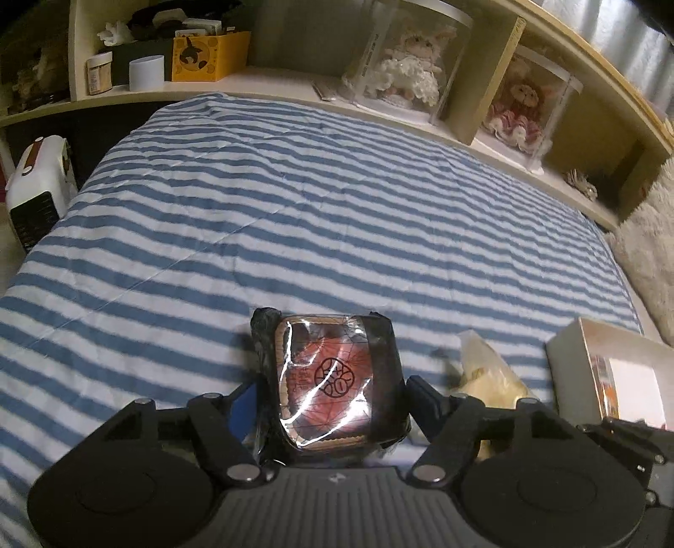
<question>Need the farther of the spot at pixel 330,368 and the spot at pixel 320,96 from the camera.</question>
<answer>The spot at pixel 320,96.</answer>
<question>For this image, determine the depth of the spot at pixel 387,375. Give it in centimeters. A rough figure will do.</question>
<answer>14 centimeters.</answer>
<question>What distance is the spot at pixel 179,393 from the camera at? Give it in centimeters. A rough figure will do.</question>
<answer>15 centimeters.</answer>
